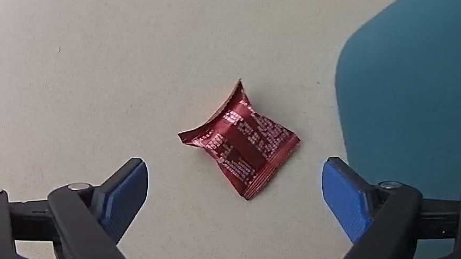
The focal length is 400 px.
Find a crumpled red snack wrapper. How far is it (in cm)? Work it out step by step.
Location: (242, 144)
Opposite edges: (213, 114), (275, 173)
Apparent size = √((275 − 213)² + (173 − 114)²) = 86 px
Actual size ≈ 6.4 cm
Distance from the camera = focal length × actual size ÷ apparent size = 400 × 6.4 ÷ 86 = 29.8 cm
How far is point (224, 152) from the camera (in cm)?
27.7
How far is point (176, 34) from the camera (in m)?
0.301
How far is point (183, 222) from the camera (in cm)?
27.6
